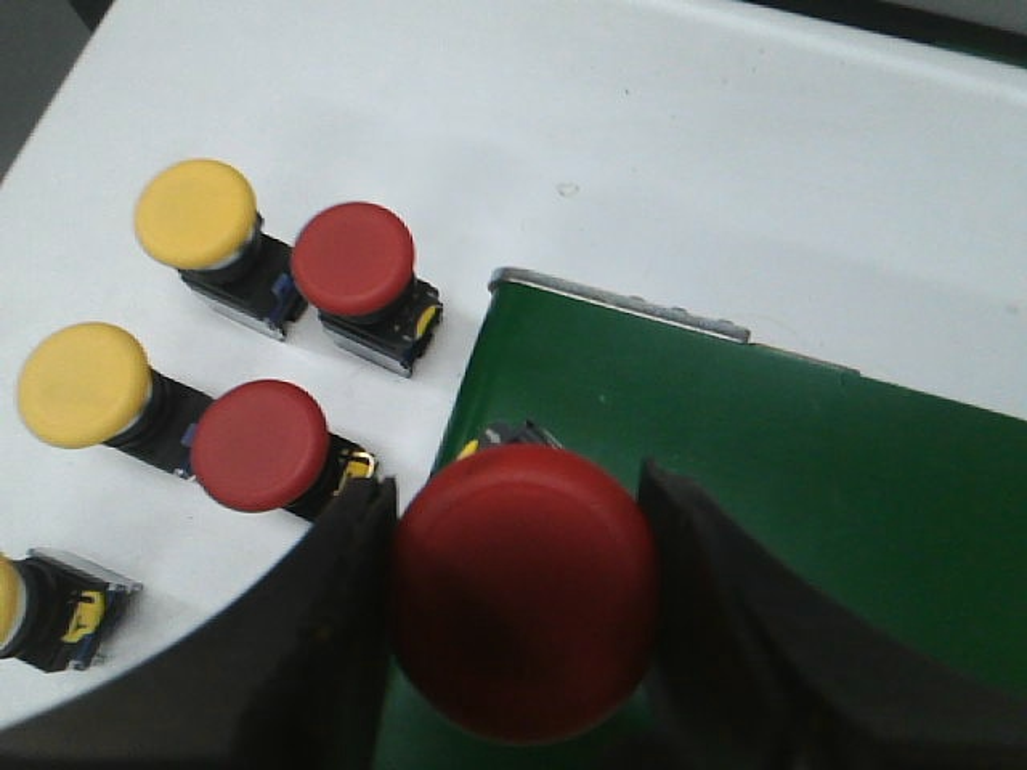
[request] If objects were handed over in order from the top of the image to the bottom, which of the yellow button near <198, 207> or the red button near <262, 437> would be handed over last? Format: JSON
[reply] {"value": "the red button"}
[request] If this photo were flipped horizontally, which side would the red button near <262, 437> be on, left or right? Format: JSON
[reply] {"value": "right"}
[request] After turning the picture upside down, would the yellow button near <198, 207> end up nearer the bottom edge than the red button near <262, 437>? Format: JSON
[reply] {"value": "yes"}
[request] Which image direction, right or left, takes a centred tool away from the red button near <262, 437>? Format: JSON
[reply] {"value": "right"}
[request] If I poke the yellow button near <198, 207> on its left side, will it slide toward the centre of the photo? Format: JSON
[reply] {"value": "yes"}
